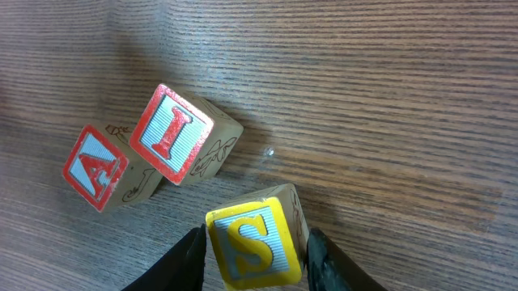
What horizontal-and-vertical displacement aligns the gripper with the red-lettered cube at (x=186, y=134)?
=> 2.6 cm left, 3.4 cm up
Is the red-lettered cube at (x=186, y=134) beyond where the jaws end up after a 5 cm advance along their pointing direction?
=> No
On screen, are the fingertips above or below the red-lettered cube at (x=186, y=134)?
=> Below
